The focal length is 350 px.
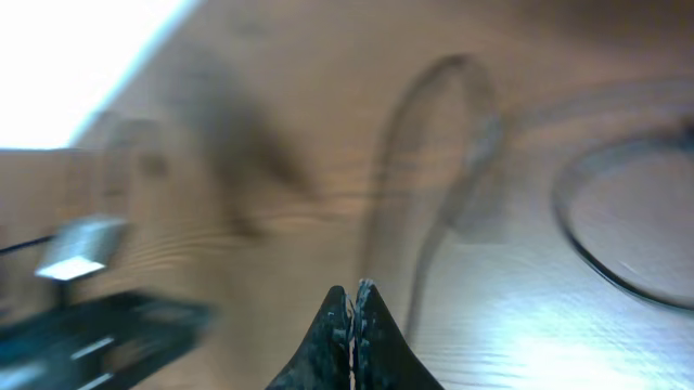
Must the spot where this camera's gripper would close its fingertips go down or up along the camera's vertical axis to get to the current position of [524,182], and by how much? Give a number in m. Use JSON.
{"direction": "up", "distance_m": 0.042}

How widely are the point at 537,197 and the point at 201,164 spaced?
1.390 ft

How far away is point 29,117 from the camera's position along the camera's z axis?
670 millimetres

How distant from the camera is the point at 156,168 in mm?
581

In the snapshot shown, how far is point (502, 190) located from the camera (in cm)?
25.8

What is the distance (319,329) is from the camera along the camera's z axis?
0.247 ft

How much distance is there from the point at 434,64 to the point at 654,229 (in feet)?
0.604

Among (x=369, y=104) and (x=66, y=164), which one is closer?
(x=369, y=104)

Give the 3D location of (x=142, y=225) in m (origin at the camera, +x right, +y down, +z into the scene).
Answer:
(-0.360, 0.059, 0.625)

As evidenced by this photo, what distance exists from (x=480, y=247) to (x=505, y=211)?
34mm

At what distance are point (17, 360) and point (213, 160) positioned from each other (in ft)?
0.959

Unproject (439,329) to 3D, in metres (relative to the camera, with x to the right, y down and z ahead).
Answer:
(0.080, 0.115, 0.294)

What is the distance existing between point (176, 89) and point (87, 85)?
0.221m

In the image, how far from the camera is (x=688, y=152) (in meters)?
0.197

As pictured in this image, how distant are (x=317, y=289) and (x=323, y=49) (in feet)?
0.816

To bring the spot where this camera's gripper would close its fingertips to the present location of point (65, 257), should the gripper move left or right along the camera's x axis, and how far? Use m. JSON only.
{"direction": "left", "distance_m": 0.211}

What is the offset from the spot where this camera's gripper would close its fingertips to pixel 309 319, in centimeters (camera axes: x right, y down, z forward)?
(-3.7, 10.4, 29.2)

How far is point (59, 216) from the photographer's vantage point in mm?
812

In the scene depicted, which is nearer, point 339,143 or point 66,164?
point 339,143

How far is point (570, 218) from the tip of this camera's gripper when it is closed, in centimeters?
20.6

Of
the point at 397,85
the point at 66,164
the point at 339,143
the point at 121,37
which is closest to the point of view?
the point at 397,85

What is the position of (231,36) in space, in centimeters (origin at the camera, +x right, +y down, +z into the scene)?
(-14.1, -19.7, 43.8)

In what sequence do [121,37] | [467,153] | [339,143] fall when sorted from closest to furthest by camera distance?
1. [467,153]
2. [339,143]
3. [121,37]

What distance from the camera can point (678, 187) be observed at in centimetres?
20.0

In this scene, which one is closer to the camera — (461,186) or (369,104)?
(461,186)

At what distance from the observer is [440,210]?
0.944 ft

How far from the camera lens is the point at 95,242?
0.272 meters
